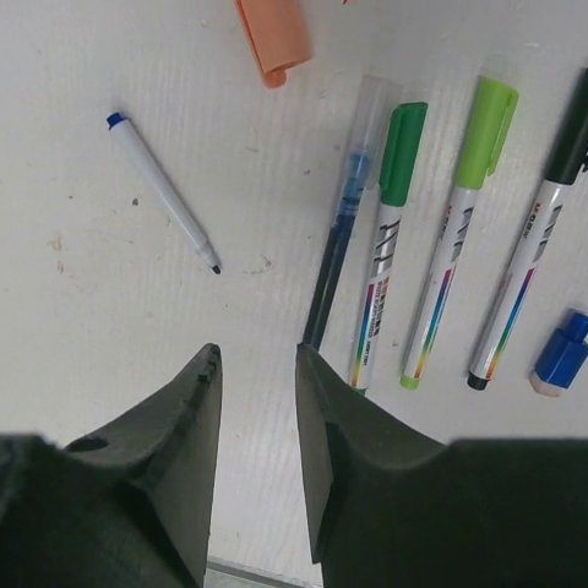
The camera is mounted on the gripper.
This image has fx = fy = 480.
Between the orange cap near (275,34) and the slim white pen near (162,192), the one that comes first in depth is the orange cap.
Based on the photo, the length of the blue cap near (562,353) is estimated at 4.0cm.
From where the picture was taken, the blue pen near (339,251) is about 21.7cm away.
